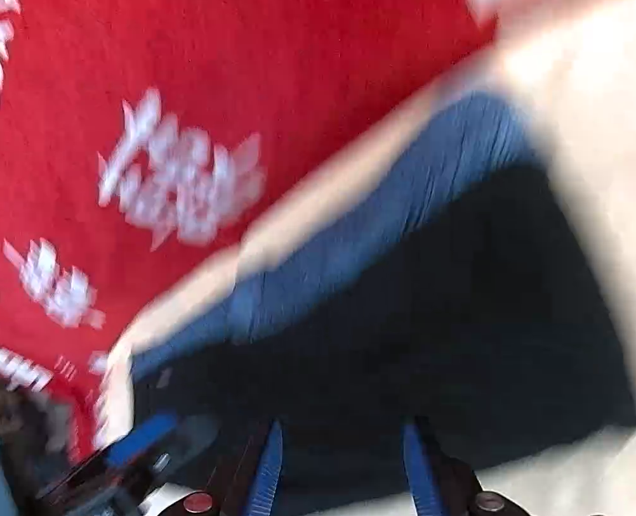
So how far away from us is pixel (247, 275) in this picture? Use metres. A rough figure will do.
0.34 m
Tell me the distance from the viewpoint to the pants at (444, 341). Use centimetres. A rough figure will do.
17 cm
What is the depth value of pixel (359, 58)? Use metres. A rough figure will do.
0.21 m
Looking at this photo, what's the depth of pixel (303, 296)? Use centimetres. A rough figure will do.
26 cm
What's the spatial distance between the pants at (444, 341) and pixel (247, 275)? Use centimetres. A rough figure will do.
21 cm
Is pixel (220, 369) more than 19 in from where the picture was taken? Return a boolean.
false
